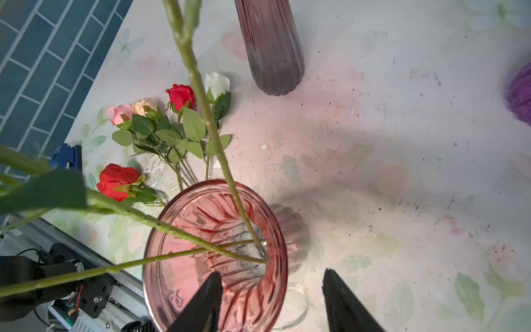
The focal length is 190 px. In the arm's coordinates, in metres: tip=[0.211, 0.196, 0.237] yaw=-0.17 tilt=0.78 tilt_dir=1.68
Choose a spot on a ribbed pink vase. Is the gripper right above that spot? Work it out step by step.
Ribbed pink vase: at (202, 211)
Going straight down, the gripper lands at: (275, 274)
Offset right in the image ≈ -0.058 m
Offset up in the image ≈ 0.037 m
Image right, in the arm's axes = (cos(yaw), sin(yaw)) = (cos(-0.17), sin(-0.17)) = (0.986, -0.169)
Image up, in the arm's axes = (-sin(yaw), cos(yaw)) = (0.169, 0.986)
Move = offset right × image right + offset up × image up = -0.058 × (0.986, -0.169) + 0.037 × (0.169, 0.986) = (-0.051, 0.046) m
Goal = tip + move = (0.211, 0.196) + (-0.051, 0.046) = (0.160, 0.242) m
Distance to move = √((-0.051)² + 0.046²) = 0.069 m
Lined up (within 0.02 m)? 0.069 ≥ 0.02, so no
